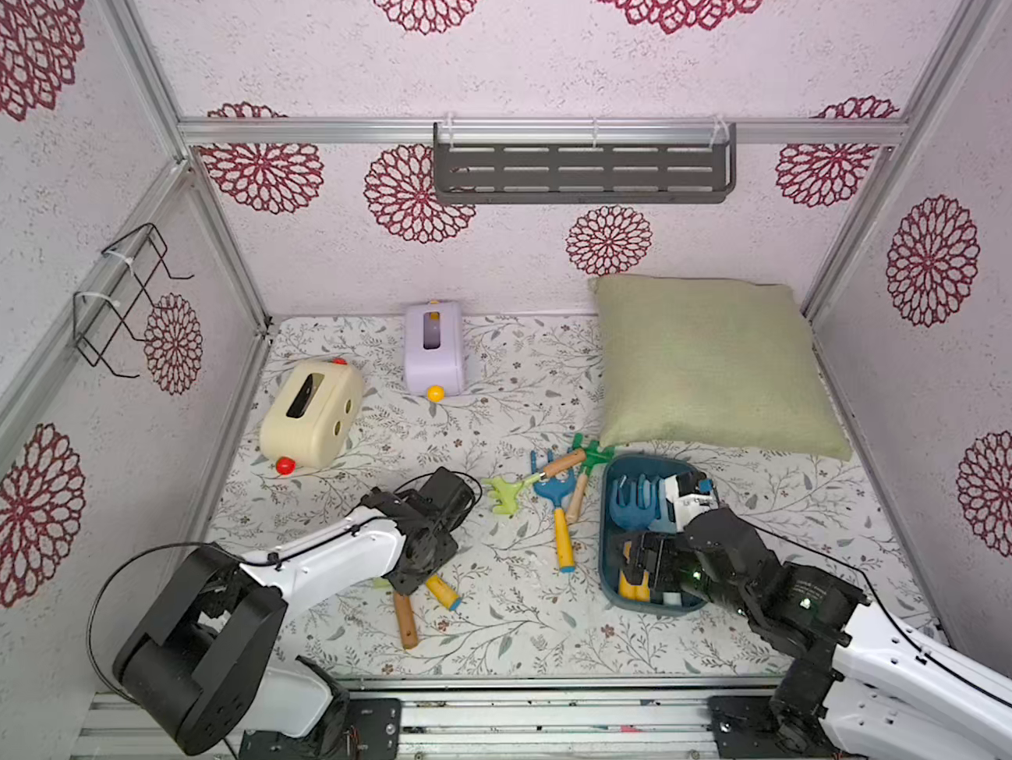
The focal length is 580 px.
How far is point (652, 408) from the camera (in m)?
0.968
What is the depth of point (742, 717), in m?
0.756
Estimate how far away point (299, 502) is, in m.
0.969
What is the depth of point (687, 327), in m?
1.045
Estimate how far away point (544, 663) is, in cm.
81.2
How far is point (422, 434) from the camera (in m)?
1.057
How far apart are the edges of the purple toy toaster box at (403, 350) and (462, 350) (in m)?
0.110
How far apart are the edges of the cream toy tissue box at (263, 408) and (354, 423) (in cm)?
15.2
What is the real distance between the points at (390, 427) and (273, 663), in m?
0.530
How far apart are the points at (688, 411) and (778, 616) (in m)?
0.430
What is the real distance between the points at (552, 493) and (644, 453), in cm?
19.0
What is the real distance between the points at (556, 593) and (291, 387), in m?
0.560
